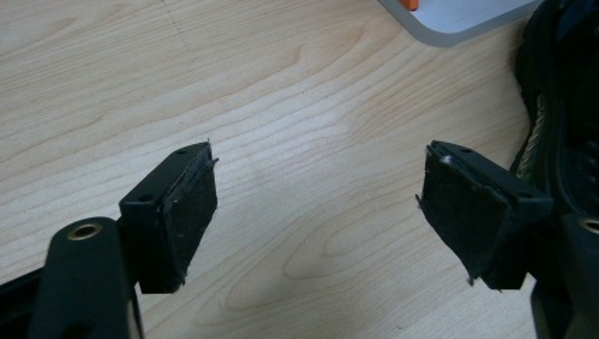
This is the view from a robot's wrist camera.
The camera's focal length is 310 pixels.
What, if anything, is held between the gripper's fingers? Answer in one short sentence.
Nothing is held between the gripper's fingers.
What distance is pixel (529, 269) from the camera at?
It's 0.074 meters away.
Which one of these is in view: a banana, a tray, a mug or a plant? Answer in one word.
Tray
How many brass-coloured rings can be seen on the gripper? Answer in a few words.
Two rings
